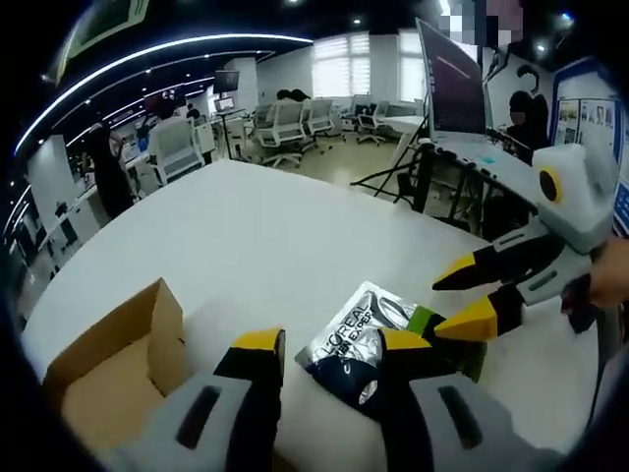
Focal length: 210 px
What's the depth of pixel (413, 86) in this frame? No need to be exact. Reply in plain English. Judging by eye, pixel (413, 86) is 3.0 meters from the camera.
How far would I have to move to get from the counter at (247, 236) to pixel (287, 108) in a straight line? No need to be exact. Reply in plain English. Taking depth into account, the counter at (247, 236) and pixel (287, 108) are 2.5 meters apart.
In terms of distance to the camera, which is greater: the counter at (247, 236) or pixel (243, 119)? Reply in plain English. Between the counter at (247, 236) and pixel (243, 119), the more distant from the lens is pixel (243, 119).
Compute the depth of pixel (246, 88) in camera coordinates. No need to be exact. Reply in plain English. Judging by eye, pixel (246, 88) is 4.2 meters from the camera.
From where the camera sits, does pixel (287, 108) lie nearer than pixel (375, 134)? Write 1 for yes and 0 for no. 1
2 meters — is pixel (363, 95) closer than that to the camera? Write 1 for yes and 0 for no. 0
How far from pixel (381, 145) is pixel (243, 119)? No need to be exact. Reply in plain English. The distance of pixel (243, 119) from pixel (381, 145) is about 2.5 meters.
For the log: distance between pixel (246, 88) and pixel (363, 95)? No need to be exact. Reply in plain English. Going straight from pixel (246, 88) to pixel (363, 95) covers 3.3 meters.
